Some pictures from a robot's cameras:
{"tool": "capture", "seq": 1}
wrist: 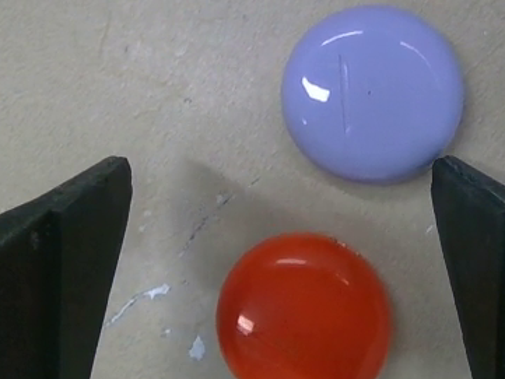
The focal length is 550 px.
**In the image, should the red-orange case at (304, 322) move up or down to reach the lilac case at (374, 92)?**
Up

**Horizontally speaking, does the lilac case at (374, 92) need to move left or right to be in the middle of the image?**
Left

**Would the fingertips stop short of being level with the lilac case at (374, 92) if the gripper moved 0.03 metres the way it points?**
No

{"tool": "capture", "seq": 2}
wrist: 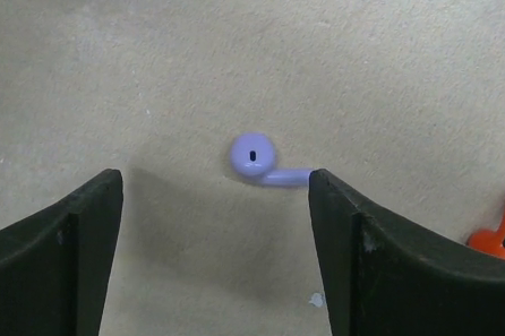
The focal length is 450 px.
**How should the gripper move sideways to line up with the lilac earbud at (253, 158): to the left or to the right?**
Right

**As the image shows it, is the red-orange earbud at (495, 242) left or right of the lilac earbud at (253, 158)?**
Right

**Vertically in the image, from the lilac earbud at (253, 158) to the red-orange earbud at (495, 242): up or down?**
Down

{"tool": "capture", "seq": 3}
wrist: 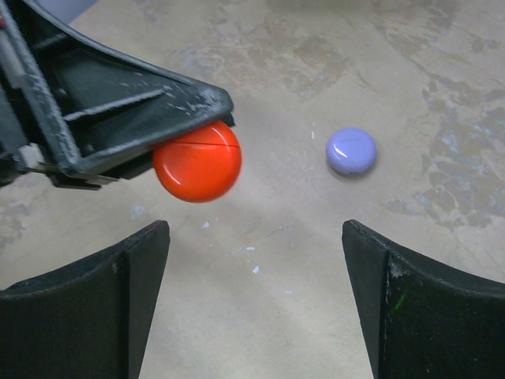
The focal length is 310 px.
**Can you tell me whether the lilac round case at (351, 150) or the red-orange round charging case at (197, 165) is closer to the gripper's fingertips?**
The red-orange round charging case

